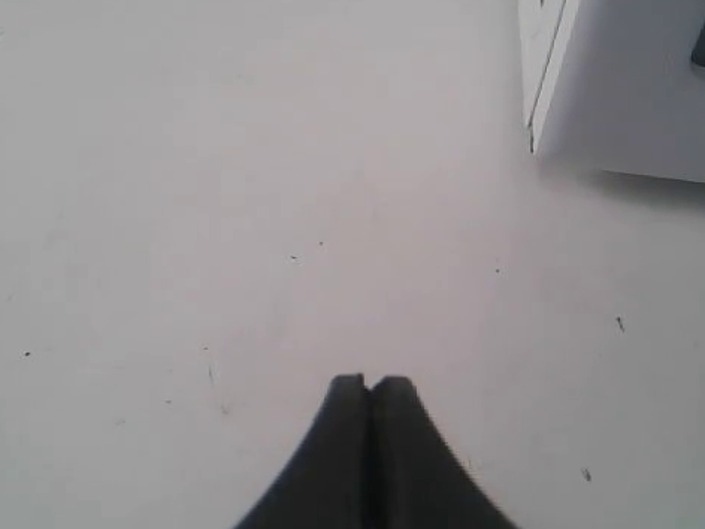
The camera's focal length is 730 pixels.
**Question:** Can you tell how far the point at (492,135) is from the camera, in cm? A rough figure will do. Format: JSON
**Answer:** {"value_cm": 40}

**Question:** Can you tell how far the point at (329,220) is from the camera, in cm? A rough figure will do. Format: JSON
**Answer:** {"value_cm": 34}

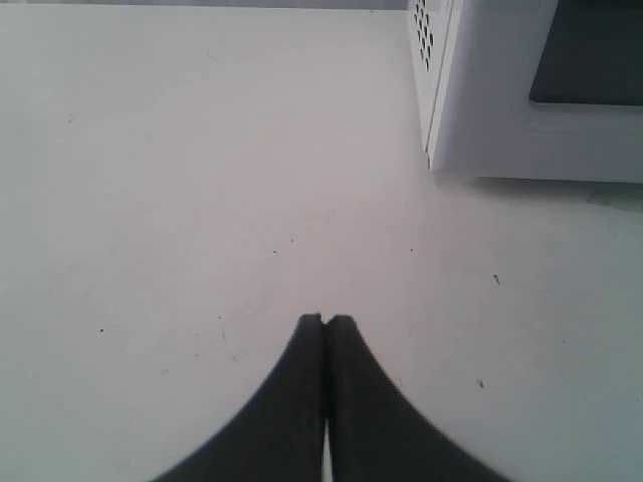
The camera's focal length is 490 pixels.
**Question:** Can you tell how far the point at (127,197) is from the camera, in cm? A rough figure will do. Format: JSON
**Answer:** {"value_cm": 36}

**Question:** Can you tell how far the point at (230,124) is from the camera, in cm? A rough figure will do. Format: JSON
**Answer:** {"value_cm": 44}

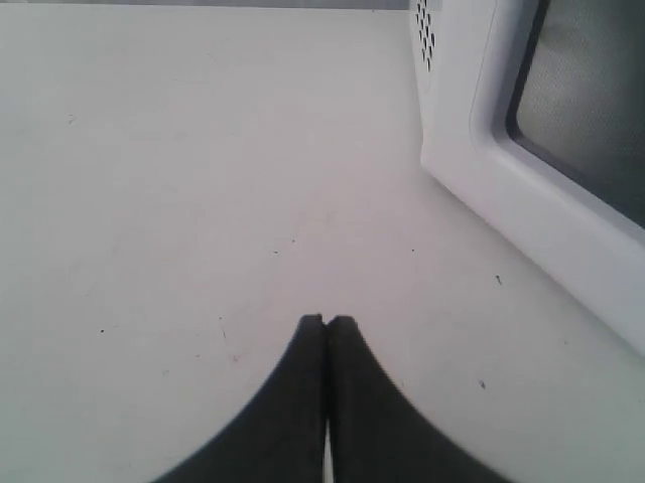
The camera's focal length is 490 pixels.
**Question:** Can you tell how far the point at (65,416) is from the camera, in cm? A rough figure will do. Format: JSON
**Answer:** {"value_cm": 23}

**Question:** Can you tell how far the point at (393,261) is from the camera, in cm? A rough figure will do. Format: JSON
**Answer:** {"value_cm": 31}

